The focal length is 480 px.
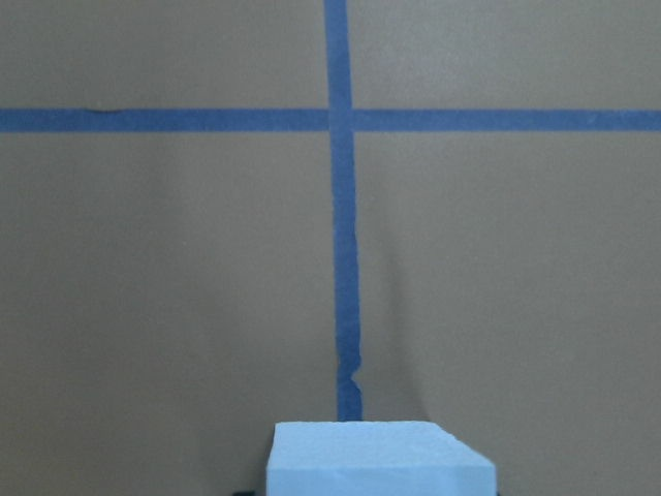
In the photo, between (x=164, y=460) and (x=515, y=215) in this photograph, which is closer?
(x=164, y=460)

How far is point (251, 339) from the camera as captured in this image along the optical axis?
0.186m

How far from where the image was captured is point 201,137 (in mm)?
196

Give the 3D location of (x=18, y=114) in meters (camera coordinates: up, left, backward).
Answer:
(0.055, 0.125, -0.192)

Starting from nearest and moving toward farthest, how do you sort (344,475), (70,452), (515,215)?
(344,475) < (70,452) < (515,215)

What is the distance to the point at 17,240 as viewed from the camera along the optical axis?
0.605ft

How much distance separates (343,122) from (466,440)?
0.137 meters

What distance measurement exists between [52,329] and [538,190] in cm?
20.2

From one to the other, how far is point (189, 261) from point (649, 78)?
0.217 meters

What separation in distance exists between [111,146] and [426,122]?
5.11 inches

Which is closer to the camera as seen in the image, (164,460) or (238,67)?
(164,460)

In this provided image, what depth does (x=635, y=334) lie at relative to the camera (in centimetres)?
19.7

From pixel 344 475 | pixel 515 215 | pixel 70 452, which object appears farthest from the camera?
pixel 515 215

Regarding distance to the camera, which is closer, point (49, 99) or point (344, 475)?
point (344, 475)

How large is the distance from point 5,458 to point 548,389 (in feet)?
0.679

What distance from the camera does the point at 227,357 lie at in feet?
0.604

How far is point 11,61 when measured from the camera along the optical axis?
0.195m

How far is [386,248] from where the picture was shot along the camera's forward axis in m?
0.195

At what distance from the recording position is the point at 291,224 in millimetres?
193

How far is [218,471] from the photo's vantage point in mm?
178

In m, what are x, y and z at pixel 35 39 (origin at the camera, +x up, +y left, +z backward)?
(0.087, 0.122, -0.197)

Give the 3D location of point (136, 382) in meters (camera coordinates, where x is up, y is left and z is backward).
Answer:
(-0.050, 0.073, -0.180)

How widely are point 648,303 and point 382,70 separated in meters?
0.148
